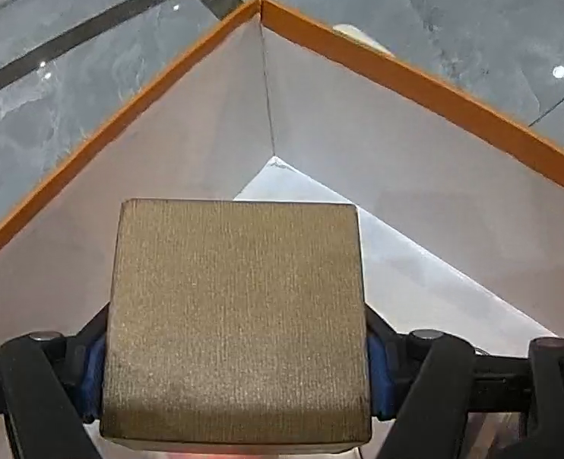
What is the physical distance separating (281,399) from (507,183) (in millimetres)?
137

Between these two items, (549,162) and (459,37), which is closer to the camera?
(549,162)

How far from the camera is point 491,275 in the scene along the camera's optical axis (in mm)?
257

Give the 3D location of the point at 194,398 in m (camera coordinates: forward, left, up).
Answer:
(0.109, 0.017, -0.034)

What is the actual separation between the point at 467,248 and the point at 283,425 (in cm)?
17.2

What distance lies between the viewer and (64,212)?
192 millimetres

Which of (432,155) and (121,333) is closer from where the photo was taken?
(121,333)

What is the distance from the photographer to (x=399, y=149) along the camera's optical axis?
232 millimetres

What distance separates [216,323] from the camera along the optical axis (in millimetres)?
116

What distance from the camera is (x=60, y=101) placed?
0.88 metres

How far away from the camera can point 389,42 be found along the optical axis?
2.972 feet

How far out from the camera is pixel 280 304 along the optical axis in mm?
119

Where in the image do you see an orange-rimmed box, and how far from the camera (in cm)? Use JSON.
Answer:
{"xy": [467, 106], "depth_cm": 18.8}

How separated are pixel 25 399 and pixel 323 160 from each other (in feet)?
0.71

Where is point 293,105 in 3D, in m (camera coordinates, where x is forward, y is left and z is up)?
(0.257, -0.005, 0.057)

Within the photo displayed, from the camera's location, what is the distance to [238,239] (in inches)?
4.92

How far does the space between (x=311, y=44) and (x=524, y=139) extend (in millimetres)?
90

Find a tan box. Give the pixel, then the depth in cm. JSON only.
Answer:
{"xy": [235, 315], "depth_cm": 11.7}

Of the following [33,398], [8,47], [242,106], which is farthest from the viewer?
[8,47]
